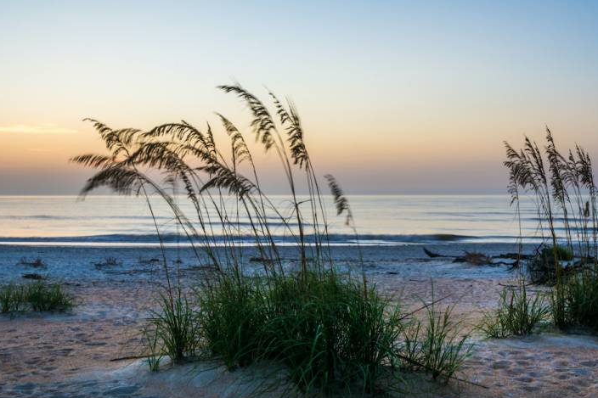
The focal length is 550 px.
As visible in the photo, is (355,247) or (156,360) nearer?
(156,360)

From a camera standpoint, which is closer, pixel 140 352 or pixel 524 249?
pixel 140 352

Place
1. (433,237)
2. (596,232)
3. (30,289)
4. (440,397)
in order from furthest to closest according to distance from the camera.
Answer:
1. (433,237)
2. (30,289)
3. (596,232)
4. (440,397)

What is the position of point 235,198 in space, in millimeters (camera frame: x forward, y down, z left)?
(5468, -8, 628)

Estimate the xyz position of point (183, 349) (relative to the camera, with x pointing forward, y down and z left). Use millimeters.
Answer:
(5247, 1432, 1096)

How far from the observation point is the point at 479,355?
5.62 meters

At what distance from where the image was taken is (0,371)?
5479 mm

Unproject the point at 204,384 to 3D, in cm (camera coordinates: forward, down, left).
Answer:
(463, 156, 80)

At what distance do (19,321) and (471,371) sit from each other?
21.6 ft

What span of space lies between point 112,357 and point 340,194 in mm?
3195

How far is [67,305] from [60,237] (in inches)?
1118

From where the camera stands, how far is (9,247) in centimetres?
2632

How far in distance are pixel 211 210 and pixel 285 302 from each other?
50.7 meters

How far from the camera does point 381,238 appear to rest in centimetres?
3564

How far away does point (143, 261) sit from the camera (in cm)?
1948

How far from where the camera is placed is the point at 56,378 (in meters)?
5.19

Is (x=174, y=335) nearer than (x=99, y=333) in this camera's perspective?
Yes

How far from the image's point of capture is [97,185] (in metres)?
4.77

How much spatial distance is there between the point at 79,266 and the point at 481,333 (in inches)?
567

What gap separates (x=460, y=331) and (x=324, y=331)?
3664 millimetres

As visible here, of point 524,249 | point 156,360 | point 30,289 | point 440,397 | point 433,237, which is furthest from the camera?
point 433,237

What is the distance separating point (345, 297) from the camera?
14.3 ft

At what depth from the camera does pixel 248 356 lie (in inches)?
186
